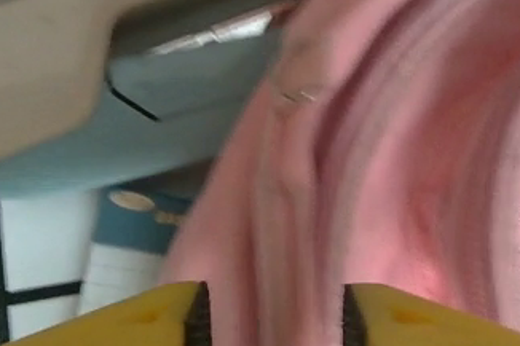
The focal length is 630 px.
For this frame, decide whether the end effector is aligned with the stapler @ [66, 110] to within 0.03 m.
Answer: no
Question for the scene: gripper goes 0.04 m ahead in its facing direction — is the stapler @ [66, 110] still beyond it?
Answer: yes
